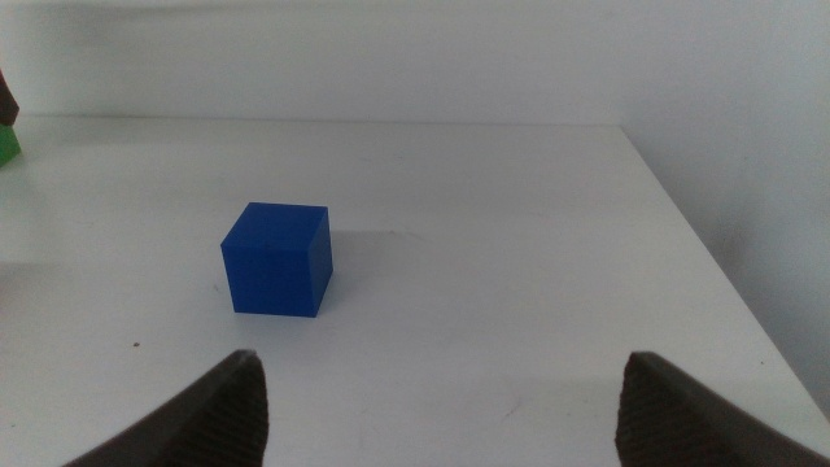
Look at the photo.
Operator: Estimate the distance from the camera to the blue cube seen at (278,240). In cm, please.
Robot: 34.0 centimetres.
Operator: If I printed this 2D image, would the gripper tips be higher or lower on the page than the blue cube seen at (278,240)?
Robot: Lower.
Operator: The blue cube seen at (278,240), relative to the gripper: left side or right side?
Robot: Left.
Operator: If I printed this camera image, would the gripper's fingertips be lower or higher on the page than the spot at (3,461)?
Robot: Higher.
